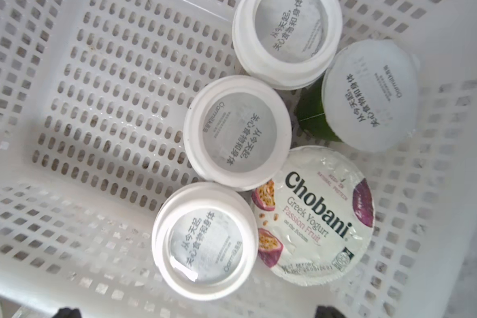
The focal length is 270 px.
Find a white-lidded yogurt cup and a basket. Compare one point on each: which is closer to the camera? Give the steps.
White-lidded yogurt cup: pixel (236, 122), depth ≈ 18.2 cm
Basket: pixel (47, 39), depth ≈ 23.4 cm
Comparison: 18.2 < 23.4
Closer: white-lidded yogurt cup
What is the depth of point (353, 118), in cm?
18.5
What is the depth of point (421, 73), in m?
0.202
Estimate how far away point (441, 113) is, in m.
0.184
